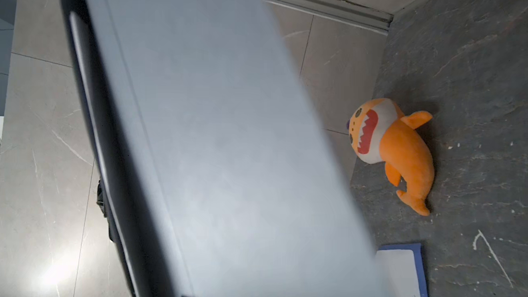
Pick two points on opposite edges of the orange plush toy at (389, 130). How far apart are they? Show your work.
Actual size: about 17.1 cm
Edge pixels: (363, 104), (434, 175)
Size in the image = sqrt((434 - 363)^2 + (175 - 104)^2) = 100 px
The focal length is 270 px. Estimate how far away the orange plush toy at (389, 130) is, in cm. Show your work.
Depth = focal length * actual size / size in the image = 270 * 17.1 / 100 = 46.2 cm
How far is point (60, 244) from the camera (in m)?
0.726
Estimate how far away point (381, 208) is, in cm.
55.7
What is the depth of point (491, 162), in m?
0.355
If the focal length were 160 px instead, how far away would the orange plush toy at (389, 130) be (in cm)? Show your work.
Depth = focal length * actual size / size in the image = 160 * 17.1 / 100 = 27.4 cm
